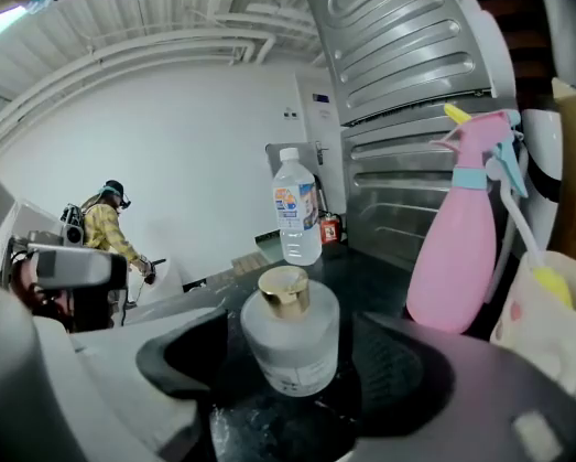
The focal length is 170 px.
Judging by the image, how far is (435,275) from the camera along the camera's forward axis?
0.440ft

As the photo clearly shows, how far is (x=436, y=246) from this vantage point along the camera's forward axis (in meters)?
0.136

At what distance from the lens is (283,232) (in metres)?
0.300

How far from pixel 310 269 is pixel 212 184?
177.6 centimetres

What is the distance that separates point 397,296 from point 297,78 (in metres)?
2.782

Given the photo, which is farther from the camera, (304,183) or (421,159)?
(421,159)

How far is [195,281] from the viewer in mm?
1803

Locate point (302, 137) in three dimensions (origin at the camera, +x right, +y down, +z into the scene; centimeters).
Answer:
(19.2, -126.0, 205.7)

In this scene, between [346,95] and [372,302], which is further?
[346,95]

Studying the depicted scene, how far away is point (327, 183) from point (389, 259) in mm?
1995

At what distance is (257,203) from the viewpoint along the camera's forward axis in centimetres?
197.7

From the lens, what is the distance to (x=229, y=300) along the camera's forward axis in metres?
0.242

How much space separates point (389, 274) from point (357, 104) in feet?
1.768

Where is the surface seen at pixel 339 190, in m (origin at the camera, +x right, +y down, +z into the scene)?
(0.800, -0.630, 2.466)

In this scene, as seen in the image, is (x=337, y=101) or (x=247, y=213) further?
(x=247, y=213)

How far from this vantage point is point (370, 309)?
7.20 inches

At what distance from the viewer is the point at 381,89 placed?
14.18 inches
